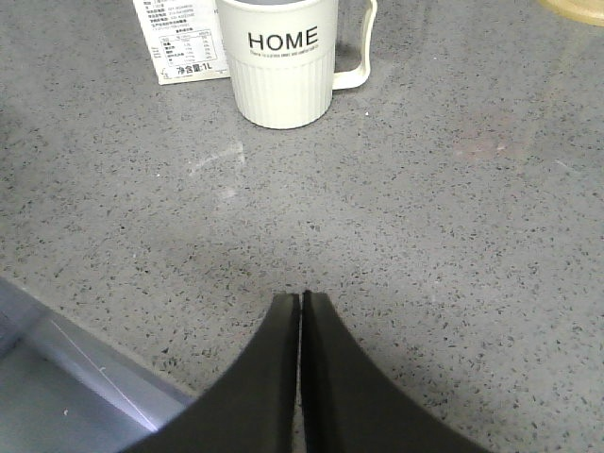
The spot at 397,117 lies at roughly three hundred forty-five millimetres from the camera.
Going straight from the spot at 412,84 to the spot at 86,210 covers two hundred fifty-eight millimetres.
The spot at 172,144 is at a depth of three hundred twenty-eight millimetres.
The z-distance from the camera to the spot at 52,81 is three hundred seventy-eight millimetres.
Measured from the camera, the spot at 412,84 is three hundred seventy-two millimetres away.
